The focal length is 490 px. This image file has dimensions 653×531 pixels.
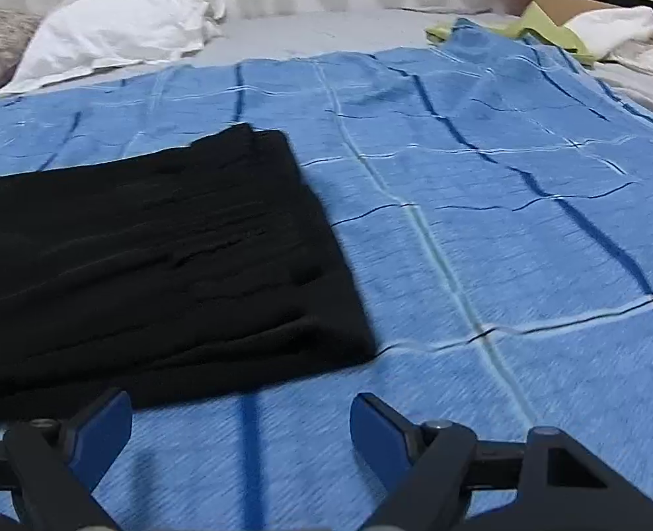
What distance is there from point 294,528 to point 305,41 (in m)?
0.985

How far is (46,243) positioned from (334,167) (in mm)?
210

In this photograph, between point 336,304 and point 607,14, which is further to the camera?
point 607,14

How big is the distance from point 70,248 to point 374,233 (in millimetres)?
168

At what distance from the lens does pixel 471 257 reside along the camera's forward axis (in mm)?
251

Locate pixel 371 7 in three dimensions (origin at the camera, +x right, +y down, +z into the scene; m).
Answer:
(0.181, -0.868, 1.515)

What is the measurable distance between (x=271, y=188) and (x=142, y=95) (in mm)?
364

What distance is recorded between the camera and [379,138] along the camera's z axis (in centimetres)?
41.1

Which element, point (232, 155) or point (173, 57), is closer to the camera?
point (232, 155)

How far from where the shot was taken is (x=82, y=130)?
1.590ft

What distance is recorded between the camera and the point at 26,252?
0.242 m

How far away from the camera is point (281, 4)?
1.479 metres

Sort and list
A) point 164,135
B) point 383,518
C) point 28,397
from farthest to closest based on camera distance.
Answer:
point 164,135 → point 28,397 → point 383,518

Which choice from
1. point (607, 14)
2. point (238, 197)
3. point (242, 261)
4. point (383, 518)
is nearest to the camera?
point (383, 518)

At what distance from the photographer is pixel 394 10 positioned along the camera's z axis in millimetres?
1453

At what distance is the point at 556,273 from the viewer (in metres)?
0.236

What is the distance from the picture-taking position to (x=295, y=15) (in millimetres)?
1434

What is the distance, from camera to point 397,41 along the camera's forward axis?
91.0 centimetres

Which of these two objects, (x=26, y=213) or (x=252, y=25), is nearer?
(x=26, y=213)

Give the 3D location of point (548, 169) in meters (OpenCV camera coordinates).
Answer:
(0.170, -0.072, 0.344)

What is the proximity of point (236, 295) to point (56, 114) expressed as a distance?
20.42 inches

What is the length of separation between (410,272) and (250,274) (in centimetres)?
8.2

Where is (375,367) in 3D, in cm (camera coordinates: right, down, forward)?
(2.0, 4.0, 19.5)
